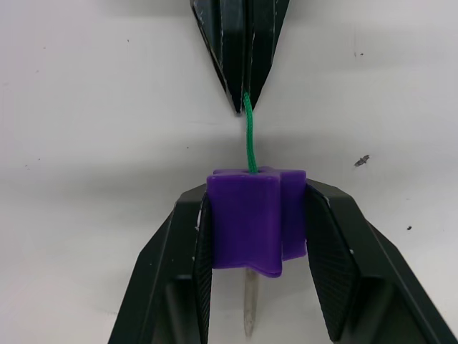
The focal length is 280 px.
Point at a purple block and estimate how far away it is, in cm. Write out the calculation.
Position in the image: (258, 220)
Opposite edges: (256, 174), (256, 270)
Apparent span = 270 - 174 = 96 px
Real span ~ 2.8 cm
Depth = focal length * real span / apparent span = 280 * 2.8 / 96 = 8.2 cm
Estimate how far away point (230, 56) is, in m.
0.10
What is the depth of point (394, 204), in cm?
11.4
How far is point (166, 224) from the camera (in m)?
0.07
